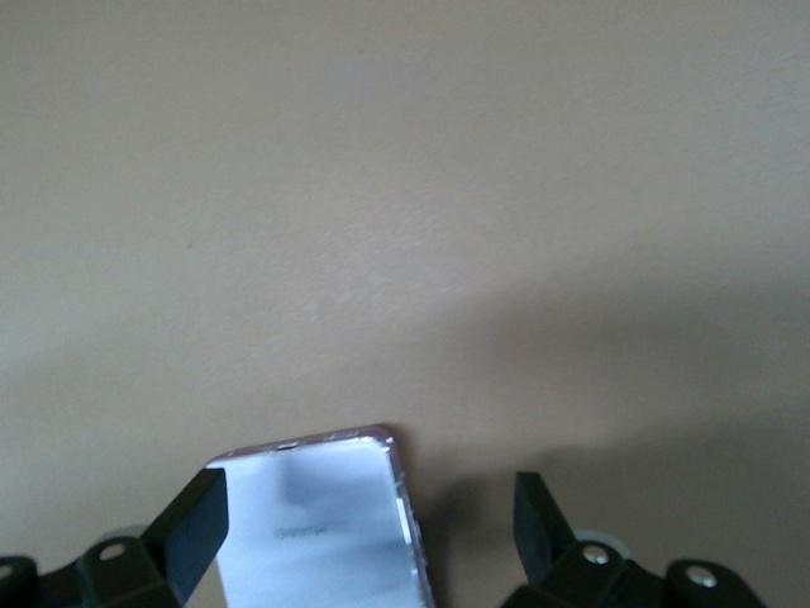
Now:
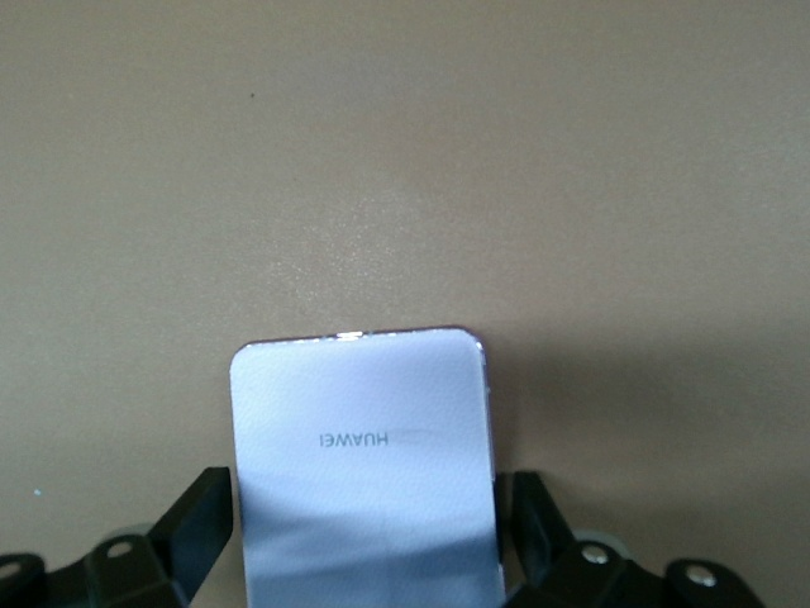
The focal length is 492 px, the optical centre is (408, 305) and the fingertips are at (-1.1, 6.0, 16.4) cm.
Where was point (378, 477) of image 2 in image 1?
[321, 561]
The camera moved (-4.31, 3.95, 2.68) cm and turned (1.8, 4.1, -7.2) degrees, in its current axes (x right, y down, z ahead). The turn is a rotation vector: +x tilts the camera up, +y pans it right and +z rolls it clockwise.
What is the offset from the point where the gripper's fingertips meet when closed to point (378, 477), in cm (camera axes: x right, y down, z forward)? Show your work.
Match in image 1: (321, 561)
Lens distortion: small
Without the rotation = (321, 561) rotated by (-1.8, -4.1, 7.2) degrees = (249, 570)
Parallax in x = 249 - 378 = -129 px
Pixels from centre = 249 - 408 = -159 px
Depth = (focal length * move right - pixels from centre * move ahead) / parallax = (492 * (-4.31) - (-159) * 2.68) / (-129) = (-2120.52 - (-426.12)) / (-129) = -1694.4 / (-129) = 13.1 cm
Right of the camera = (x - centre x) * depth / focal length = (378 - 408) * 13.1 / 492 = -0.8 cm
Down from the camera = (y - centre y) * depth / focal length = (477 - 305) * 13.1 / 492 = 4.6 cm
From the fingertips = (right, down, depth) - fingertips = (-0.8, 4.6, 13.1) - (-1.1, 6.0, 16.4) = (0.3, -1.4, -3.3) cm
Between the fingers? maybe
